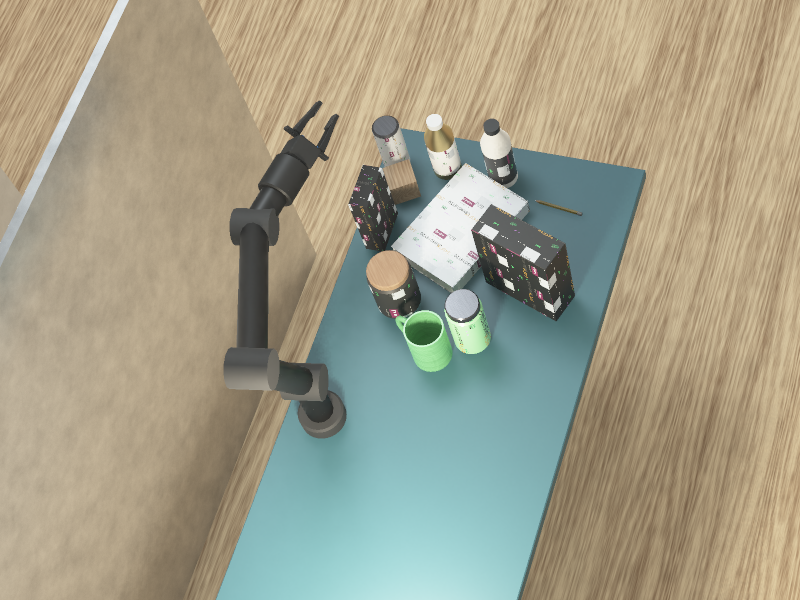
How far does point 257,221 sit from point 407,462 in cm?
50.7

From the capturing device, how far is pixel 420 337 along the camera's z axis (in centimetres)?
288.9

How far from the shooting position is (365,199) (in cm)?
287.7

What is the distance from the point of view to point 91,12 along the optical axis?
4.342 metres

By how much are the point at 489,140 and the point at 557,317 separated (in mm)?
353

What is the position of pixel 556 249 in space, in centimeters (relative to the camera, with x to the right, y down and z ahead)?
(27.2, -8.8, 271.7)

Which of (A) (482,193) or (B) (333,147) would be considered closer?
(A) (482,193)

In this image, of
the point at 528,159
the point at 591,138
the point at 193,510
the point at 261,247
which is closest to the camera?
the point at 261,247

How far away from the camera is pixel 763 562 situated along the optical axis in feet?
10.726

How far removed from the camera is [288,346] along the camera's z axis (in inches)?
146.63

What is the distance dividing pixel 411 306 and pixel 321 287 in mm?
902

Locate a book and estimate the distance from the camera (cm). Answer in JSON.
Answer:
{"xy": [450, 225], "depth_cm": 297.1}

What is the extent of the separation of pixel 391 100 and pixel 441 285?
1167 millimetres

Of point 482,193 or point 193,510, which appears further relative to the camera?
point 193,510

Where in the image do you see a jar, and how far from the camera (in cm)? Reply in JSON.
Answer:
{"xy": [467, 321], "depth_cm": 276.1}

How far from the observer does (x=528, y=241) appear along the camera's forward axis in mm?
2735

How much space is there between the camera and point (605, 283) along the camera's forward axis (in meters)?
2.890

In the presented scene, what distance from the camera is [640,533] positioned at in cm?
334.8

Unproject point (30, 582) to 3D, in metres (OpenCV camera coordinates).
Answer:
(-0.664, 0.507, 2.810)
